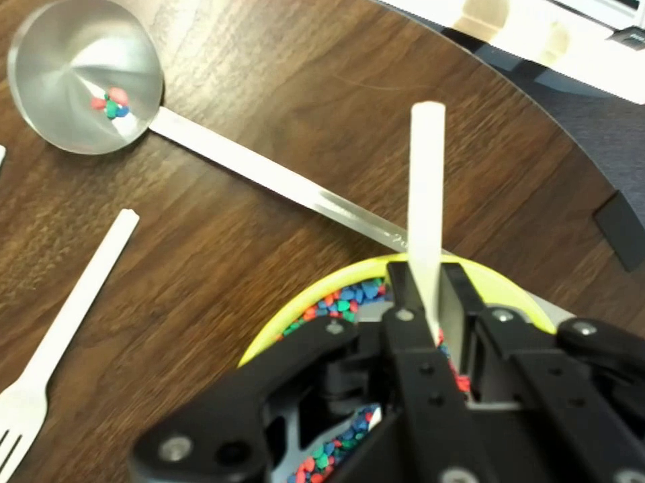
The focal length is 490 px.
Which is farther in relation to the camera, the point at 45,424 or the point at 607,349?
the point at 45,424

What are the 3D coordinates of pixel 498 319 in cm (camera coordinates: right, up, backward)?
(4.5, -2.0, -12.5)

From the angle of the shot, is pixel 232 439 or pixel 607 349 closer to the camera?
pixel 232 439

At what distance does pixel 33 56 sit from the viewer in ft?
0.637

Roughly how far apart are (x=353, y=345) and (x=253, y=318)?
154mm

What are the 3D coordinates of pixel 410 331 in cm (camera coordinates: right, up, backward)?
(2.2, -2.2, -12.0)

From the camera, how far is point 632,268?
0.319 m

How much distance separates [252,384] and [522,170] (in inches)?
9.85

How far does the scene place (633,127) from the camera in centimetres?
105.3

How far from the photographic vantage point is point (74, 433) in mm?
250

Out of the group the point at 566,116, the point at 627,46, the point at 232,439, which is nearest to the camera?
the point at 232,439

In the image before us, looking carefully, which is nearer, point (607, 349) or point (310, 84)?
point (607, 349)

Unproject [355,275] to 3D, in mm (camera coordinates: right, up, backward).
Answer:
(14, -15, -212)

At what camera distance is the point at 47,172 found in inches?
9.46

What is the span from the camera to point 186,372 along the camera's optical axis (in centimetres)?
26.0

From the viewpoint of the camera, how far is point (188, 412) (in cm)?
9.3

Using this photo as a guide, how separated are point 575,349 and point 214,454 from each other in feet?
0.273

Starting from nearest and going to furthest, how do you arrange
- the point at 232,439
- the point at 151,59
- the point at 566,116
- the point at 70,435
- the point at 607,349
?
1. the point at 232,439
2. the point at 607,349
3. the point at 151,59
4. the point at 70,435
5. the point at 566,116

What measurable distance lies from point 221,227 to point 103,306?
0.230 feet

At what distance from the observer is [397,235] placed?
25.2 cm

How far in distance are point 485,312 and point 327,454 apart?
0.054 metres

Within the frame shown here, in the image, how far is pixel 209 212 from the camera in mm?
258
